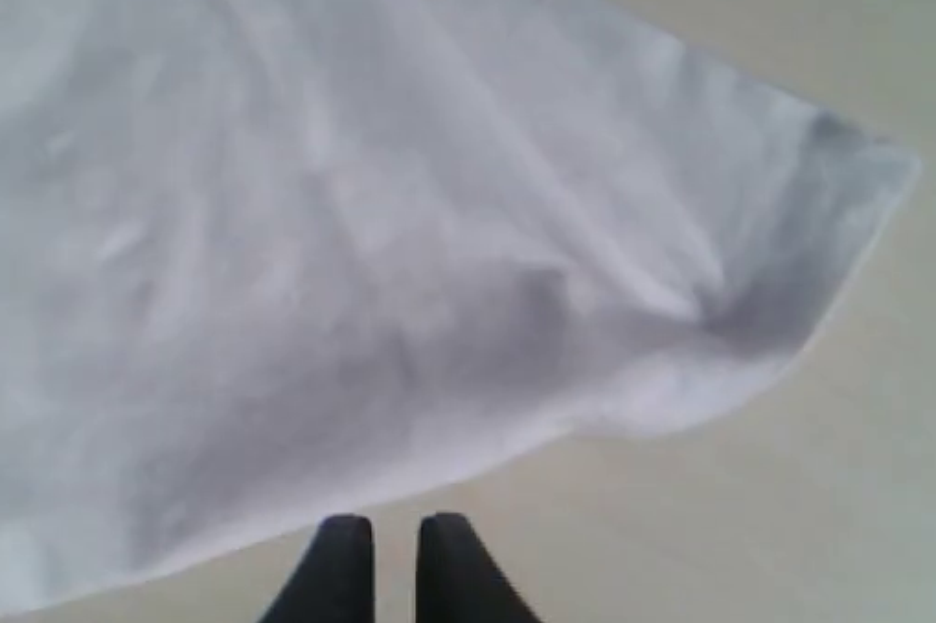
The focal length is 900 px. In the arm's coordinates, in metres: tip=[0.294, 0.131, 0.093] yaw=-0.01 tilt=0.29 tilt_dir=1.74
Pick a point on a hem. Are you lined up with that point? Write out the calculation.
Hem: pixel (357, 478)
Where the gripper would land: (410, 432)
Error right in the image ≈ -0.013 m
Error up in the image ≈ -0.012 m
Image right, in the arm's axes = (cos(yaw), sin(yaw)) = (cos(-0.01), sin(-0.01)) = (1.000, -0.010)
Image up, in the arm's axes = (-sin(yaw), cos(yaw)) = (0.010, 1.000)
Move = error right · image right + error up · image up = -0.013 · (1.000, -0.010) + (-0.012) · (0.010, 1.000) = (-0.013, -0.012) m
Target = tip + move = (0.294, 0.131) + (-0.013, -0.012) = (0.281, 0.119) m
Length of the move = √((-0.013)² + (-0.012)²) = 0.018 m
Lined up (within 0.02 m)? 0.018 < 0.02, so yes
